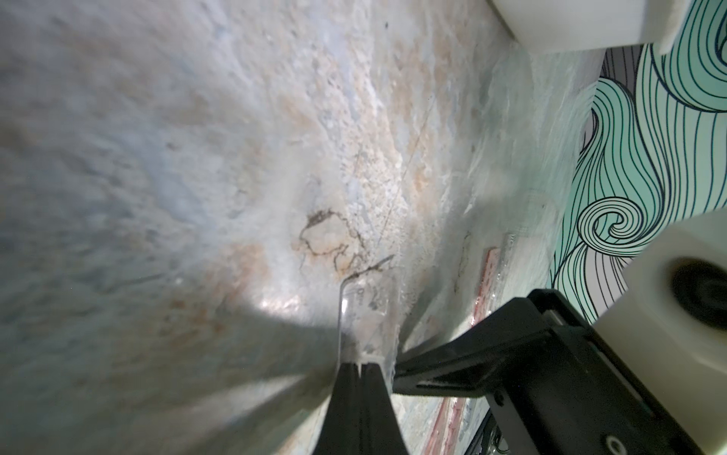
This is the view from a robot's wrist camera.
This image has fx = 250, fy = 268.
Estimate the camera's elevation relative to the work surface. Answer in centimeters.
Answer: 6.0
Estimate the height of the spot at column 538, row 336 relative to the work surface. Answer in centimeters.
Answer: 4.9
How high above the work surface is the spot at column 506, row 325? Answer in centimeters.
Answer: 3.6
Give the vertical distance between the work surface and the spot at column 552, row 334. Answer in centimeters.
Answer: 5.4
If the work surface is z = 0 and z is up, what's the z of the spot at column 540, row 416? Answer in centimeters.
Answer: 5.8
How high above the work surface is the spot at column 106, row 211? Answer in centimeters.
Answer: 0.0
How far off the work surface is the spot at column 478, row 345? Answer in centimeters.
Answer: 2.8
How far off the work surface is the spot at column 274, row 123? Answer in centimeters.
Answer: 0.0
